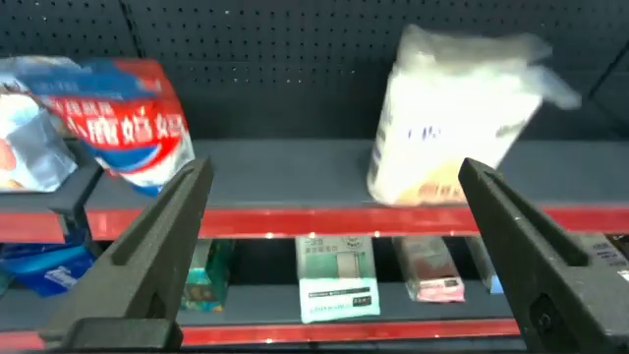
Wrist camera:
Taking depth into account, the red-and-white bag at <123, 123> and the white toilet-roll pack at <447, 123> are 34.7 centimeters apart.
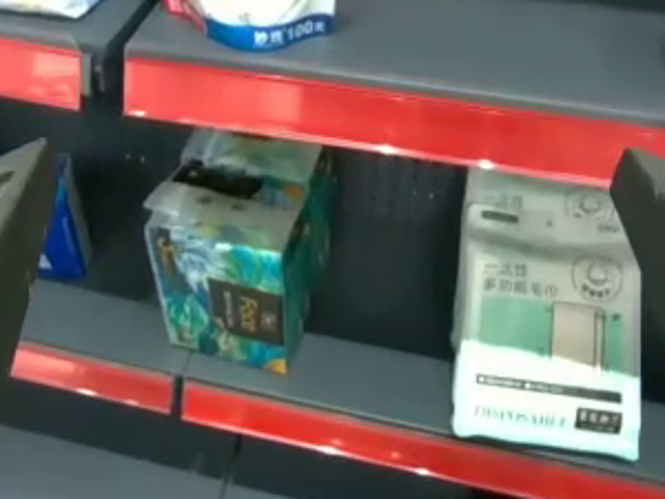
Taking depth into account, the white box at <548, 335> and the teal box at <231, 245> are 32.1 centimeters apart.
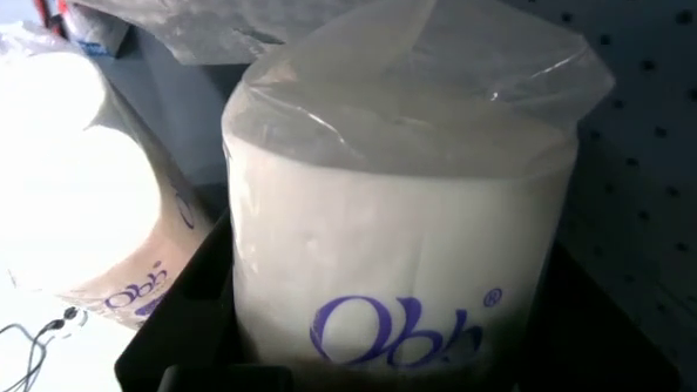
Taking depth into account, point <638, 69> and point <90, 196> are 28.2 centimeters apart.
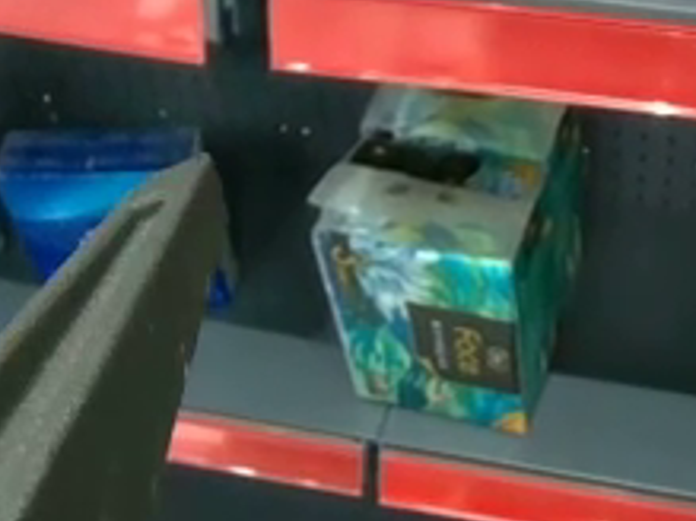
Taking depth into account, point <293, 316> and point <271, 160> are 15.1 centimeters apart.
